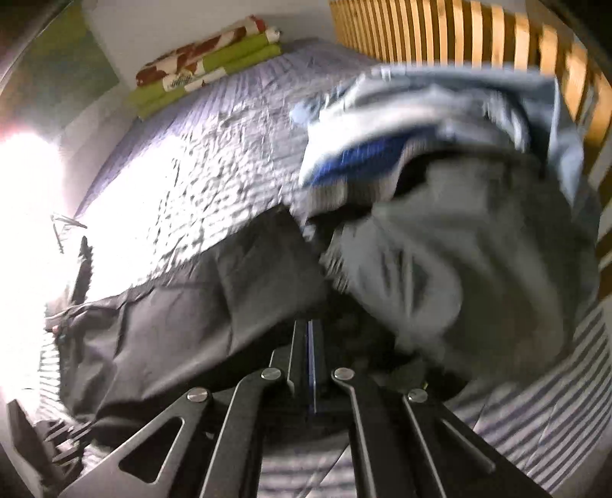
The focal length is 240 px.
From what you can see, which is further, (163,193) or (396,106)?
(163,193)

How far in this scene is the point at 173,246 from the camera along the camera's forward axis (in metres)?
0.314

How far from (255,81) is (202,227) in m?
0.620

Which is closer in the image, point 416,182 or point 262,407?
point 262,407

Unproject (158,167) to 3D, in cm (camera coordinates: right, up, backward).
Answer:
(-37.0, 24.1, -46.9)

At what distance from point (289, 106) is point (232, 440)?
54.0 cm

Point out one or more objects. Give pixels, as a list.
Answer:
- black pants (183, 325)

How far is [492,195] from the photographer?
0.097 meters

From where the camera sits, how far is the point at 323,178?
0.634ft

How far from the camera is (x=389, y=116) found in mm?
155

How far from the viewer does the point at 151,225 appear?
360mm

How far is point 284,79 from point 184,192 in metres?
0.479

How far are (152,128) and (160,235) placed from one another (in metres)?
0.758

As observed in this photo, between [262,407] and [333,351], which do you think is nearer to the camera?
[262,407]

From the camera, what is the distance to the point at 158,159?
0.494m

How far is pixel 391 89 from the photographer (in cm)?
16.1

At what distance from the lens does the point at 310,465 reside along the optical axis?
6.07 inches

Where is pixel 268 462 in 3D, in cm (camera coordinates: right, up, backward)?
(-3.6, -19.1, -16.2)
